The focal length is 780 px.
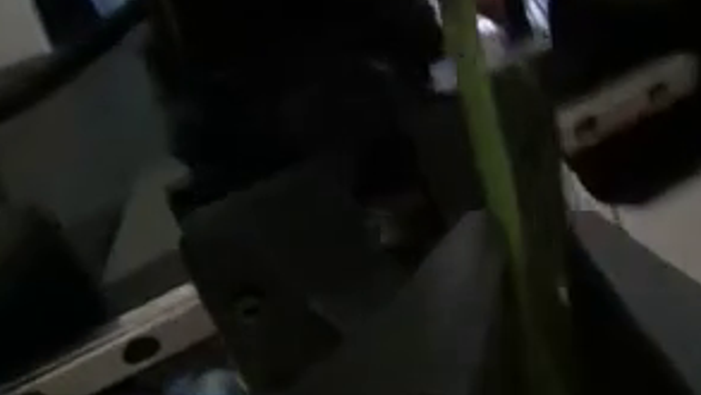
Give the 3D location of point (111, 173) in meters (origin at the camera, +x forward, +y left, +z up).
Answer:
(1.560, 0.448, 0.050)

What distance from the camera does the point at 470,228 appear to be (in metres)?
0.10

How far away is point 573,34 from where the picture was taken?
158 mm

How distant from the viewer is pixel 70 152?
1519 millimetres

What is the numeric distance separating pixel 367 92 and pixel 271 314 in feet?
0.14

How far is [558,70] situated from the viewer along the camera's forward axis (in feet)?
0.53

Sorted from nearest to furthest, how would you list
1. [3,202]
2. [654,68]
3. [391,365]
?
[391,365] < [654,68] < [3,202]

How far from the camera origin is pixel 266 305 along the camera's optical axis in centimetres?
13.1

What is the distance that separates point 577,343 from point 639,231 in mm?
2612

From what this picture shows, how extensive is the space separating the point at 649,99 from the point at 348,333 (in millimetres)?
88

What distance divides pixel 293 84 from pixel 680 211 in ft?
8.74

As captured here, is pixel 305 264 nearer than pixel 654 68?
Yes

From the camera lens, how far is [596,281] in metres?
0.09

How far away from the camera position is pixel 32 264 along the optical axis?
0.15 m

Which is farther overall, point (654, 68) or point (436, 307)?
point (654, 68)

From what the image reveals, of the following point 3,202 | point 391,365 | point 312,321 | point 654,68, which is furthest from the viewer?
point 3,202

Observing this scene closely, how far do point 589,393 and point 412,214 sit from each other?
0.05 meters

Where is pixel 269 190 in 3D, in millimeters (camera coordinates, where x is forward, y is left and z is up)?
(138, 13, 2)

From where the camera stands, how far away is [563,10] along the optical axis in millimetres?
156

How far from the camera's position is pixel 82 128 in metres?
1.53

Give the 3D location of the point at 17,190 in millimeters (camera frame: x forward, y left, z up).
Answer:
(1480, 583, 18)

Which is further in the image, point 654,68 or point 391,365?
point 654,68
